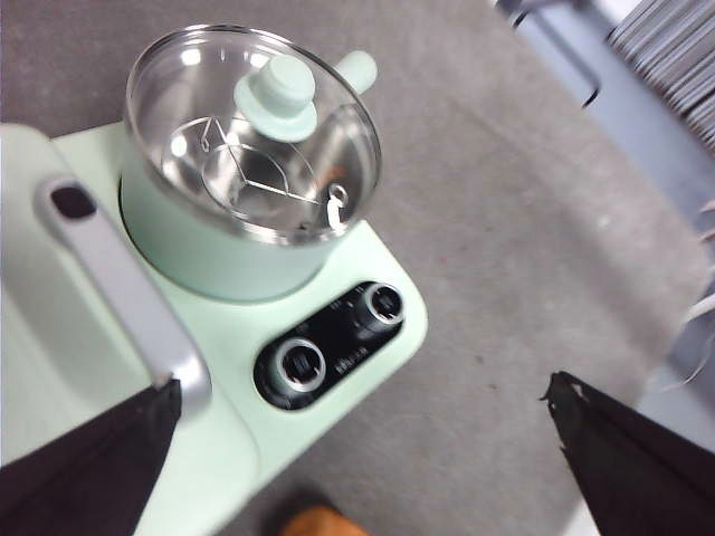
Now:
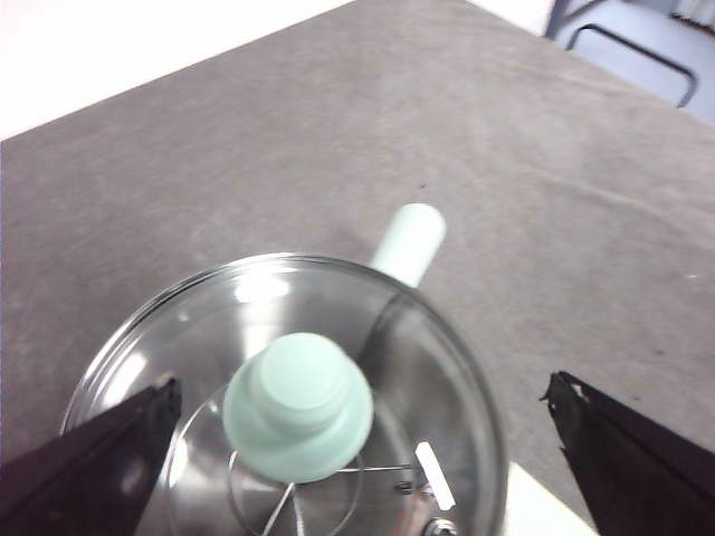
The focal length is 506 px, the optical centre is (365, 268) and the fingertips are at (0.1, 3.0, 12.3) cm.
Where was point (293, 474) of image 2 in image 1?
[269, 131]
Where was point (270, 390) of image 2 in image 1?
[274, 72]
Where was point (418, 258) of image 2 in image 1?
[359, 83]
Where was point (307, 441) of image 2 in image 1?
[281, 118]
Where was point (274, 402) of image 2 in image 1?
[274, 79]
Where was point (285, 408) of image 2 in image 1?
[278, 87]
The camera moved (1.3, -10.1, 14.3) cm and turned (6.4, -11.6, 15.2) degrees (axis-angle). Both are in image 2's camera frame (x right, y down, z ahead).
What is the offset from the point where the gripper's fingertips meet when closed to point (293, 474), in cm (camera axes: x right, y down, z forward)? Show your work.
Same point in image 1: (269, 131)
Lens distortion: small
With the camera's turn undone = (269, 131) rotated by (-6.4, 11.6, -15.2) degrees = (349, 207)
Disparity in y = 207 - 474 = -267 px
Pixels from centre = 207 - 268 = -61 px
Depth = (focal length × move down - pixels from centre × move ahead) / disparity = (506 × (-10.1) - (-61) × 14.3) / (-267) = (-5110.6 - (-872.3)) / (-267) = -4238.3 / (-267) = 15.9 cm
Right of the camera = (x - centre x) × depth / focal length = (293 - 365) × 15.9 / 506 = -2.3 cm
Down from the camera = (y - centre y) × depth / focal length = (474 - 268) × 15.9 / 506 = 6.5 cm
From the fingertips = (right, down, depth) - fingertips = (-2.3, 6.5, 15.9) - (0.1, 3.0, 12.3) = (-2.4, 3.5, 3.6) cm
Between the fingers? no
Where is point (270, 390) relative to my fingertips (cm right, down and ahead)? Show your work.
Same point in image 1: (274, 72)
Lens distortion: small
With the camera's turn undone = (274, 72) rotated by (-6.4, 11.6, -15.2) degrees = (340, 153)
Disparity in y = 153 - 390 = -237 px
Pixels from centre = 153 - 268 = -115 px
Depth = (focal length × move down - pixels from centre × move ahead) / disparity = (506 × (-10.1) - (-115) × 14.3) / (-237) = (-5110.6 - (-1644.5)) / (-237) = -3466.1 / (-237) = 14.6 cm
Right of the camera = (x - centre x) × depth / focal length = (270 - 365) × 14.6 / 506 = -2.7 cm
Down from the camera = (y - centre y) × depth / focal length = (390 - 268) × 14.6 / 506 = 3.5 cm
From the fingertips = (right, down, depth) - fingertips = (-2.7, 3.5, 14.6) - (0.1, 3.0, 12.3) = (-2.8, 0.5, 2.3) cm
Between the fingers? no
